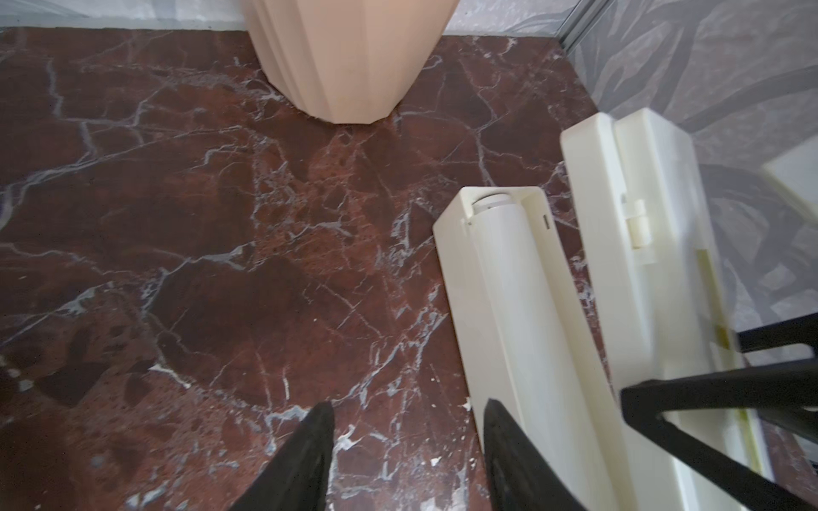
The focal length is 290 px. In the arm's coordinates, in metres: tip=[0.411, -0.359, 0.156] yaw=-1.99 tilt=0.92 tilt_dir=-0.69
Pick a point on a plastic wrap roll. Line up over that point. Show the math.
Plastic wrap roll: at (558, 428)
Where the gripper would land: (347, 398)
Error right in the image ~ 0.134 m
Error up in the image ~ -0.017 m
Image right, in the arm's axes = (cos(yaw), sin(yaw)) = (cos(-1.99), sin(-1.99)) = (-0.407, -0.913)
Image up, in the arm's axes = (-sin(yaw), cos(yaw)) = (0.913, -0.407)
Move = error right * image right + error up * image up = 0.134 * (-0.407, -0.913) + (-0.017) * (0.913, -0.407) = (-0.070, -0.115) m
Goal = tip + move = (0.411, -0.359) + (-0.070, -0.115) = (0.341, -0.474) m
Distance to move = sqrt((-0.070)**2 + (-0.115)**2) = 0.135 m
Lined up already (within 0.02 m)? 0.135 >= 0.02, so no
